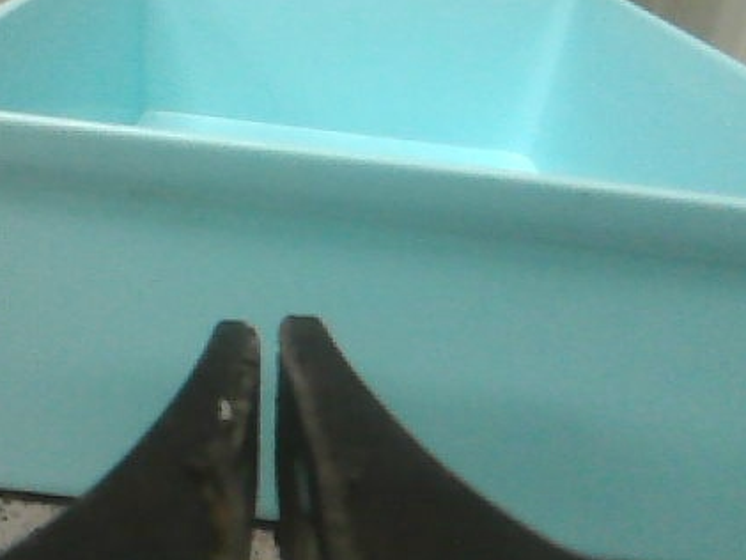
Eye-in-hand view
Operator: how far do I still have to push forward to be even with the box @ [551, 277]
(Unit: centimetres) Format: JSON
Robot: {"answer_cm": 6.3}
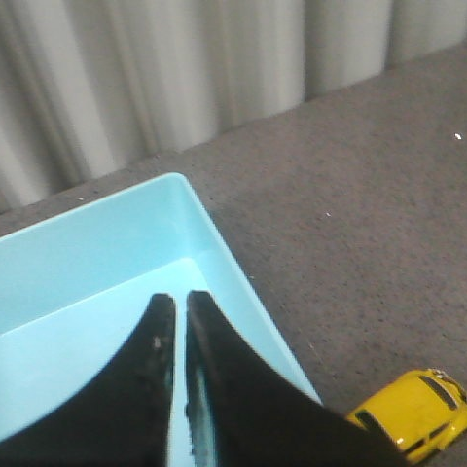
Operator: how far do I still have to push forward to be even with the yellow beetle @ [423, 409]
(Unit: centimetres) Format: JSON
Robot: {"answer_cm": 14.1}
